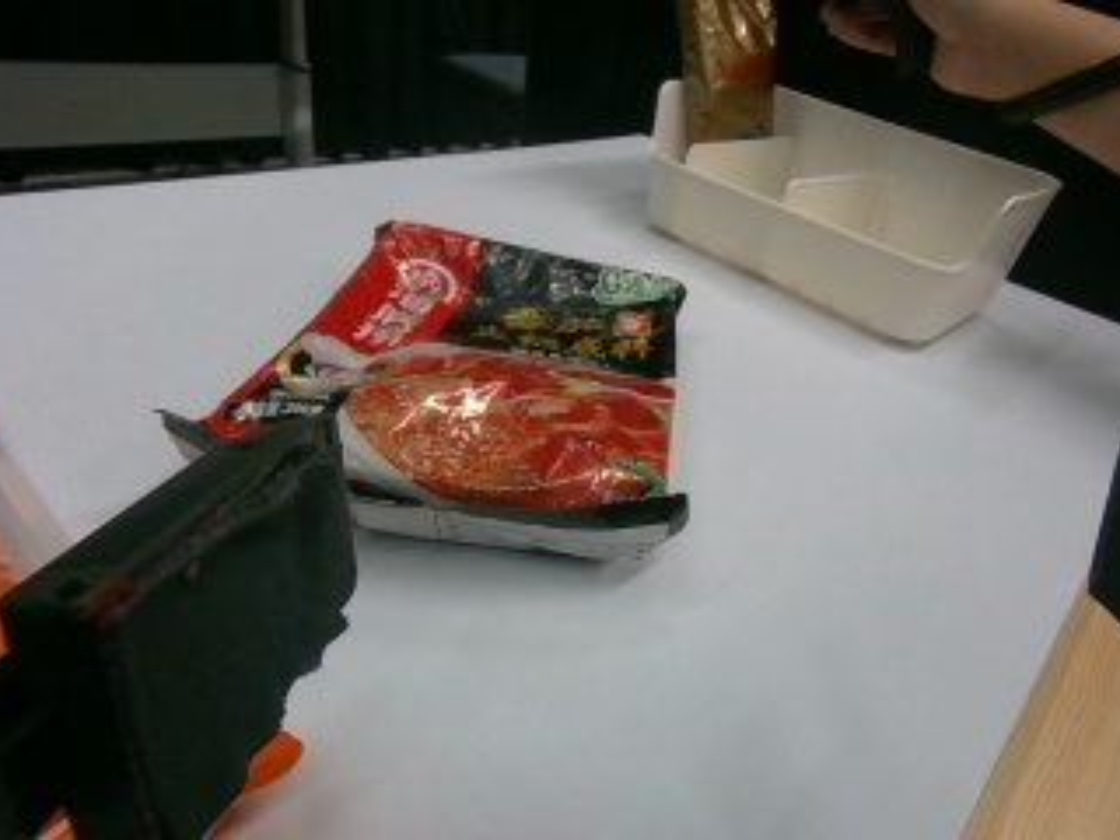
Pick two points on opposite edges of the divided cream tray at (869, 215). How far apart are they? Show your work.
Physical size ≈ 23.5 cm
Edge pixels: (651, 150), (1006, 269)
Size in pixels = √((1006 - 651)² + (269 - 150)²) = 374 px
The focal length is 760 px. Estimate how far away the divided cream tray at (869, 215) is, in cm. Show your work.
Distance from the camera = focal length × physical size / size in pixels = 760 × 23.5 / 374 = 47.8 cm
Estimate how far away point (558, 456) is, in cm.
22.9
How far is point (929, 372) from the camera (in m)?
0.415
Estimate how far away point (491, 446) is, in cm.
22.7
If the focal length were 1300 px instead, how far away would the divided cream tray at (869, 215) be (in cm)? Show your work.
Distance from the camera = focal length × physical size / size in pixels = 1300 × 23.5 / 374 = 81.7 cm
